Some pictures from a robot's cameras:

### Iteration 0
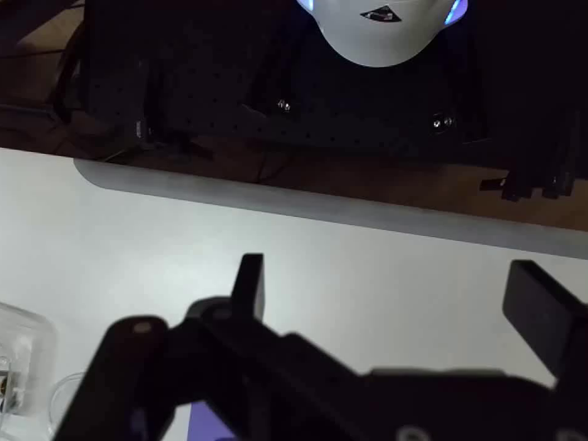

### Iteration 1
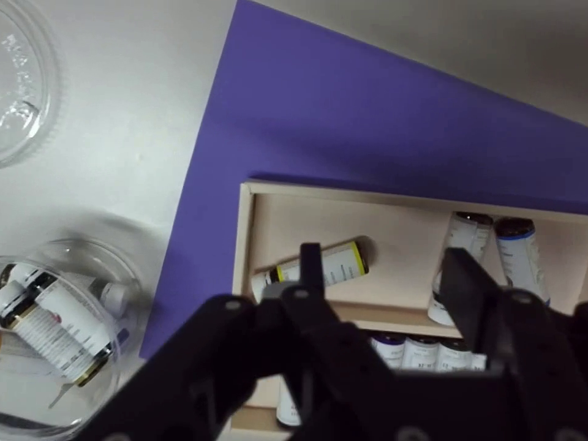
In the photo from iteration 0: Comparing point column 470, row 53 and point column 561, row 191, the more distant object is point column 470, row 53.
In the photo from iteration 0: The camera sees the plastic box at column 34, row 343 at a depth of 651mm.
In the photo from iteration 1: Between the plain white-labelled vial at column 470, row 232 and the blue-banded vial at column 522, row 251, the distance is 39mm.
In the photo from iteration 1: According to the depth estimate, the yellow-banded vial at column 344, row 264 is 300mm from the camera.
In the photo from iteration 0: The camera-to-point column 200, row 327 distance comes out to 112mm.
